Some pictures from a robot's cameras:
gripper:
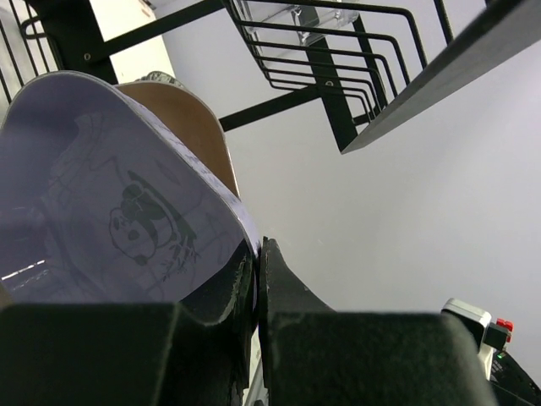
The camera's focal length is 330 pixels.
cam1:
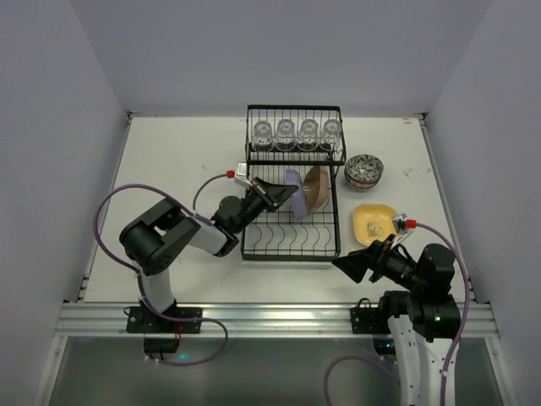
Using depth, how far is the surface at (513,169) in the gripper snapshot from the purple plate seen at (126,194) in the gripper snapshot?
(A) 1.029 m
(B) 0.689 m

(B)

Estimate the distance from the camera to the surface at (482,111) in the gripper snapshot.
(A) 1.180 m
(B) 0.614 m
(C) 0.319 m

(B)

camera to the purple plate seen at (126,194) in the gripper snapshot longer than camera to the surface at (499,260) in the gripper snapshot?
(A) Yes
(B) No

(B)

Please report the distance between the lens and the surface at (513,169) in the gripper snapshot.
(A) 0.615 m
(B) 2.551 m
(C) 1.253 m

(A)

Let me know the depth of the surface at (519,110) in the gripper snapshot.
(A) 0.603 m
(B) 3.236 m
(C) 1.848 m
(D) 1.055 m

(A)

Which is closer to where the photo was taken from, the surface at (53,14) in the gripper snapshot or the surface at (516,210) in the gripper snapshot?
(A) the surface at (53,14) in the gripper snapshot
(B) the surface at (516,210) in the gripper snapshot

(A)

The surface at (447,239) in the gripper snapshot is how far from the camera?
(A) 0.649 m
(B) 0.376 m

(A)

